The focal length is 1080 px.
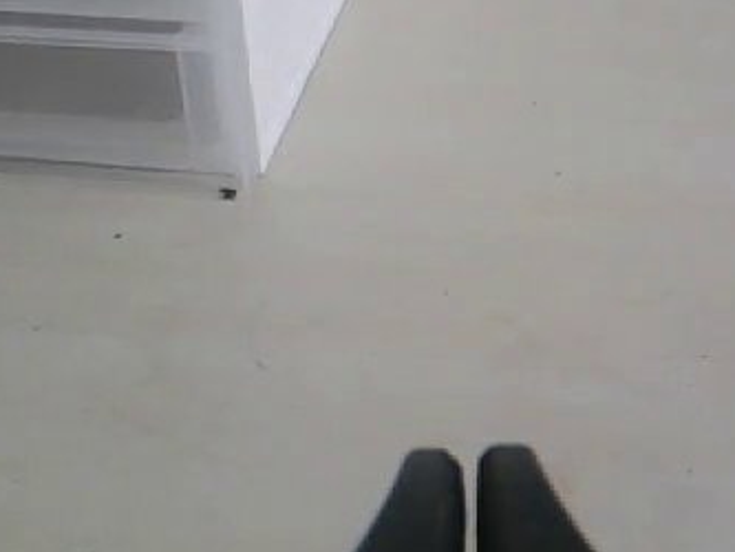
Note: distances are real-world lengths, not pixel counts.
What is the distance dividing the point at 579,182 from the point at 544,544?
40.7 cm

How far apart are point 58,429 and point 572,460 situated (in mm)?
172

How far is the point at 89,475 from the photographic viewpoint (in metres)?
0.363

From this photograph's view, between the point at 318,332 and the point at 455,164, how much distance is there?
0.426 feet

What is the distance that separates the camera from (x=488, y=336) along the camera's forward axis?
40.6 cm

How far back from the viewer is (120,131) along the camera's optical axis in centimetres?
49.3

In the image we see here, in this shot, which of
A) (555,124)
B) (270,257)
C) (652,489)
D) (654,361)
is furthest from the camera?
(555,124)

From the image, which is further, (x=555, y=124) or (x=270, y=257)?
(x=555, y=124)

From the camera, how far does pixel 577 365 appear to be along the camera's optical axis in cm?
39.1

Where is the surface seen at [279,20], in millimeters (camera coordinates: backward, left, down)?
(-507, 41, -118)

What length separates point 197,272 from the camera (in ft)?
1.464

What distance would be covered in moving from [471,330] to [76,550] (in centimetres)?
15.5

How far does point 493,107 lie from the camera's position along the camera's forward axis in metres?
0.545

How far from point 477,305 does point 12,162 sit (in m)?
0.230

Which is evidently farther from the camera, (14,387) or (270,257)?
(270,257)

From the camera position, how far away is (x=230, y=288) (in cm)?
43.7

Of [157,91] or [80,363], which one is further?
[157,91]

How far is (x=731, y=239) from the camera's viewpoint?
0.447 meters

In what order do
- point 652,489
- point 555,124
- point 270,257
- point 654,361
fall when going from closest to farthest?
point 652,489, point 654,361, point 270,257, point 555,124

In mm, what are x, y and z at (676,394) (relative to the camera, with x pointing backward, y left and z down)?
(-376, -109, 42)

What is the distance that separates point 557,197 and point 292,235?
11.8 centimetres

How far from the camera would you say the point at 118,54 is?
46.8 centimetres

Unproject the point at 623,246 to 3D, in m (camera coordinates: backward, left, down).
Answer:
(-0.446, -0.107, -0.012)
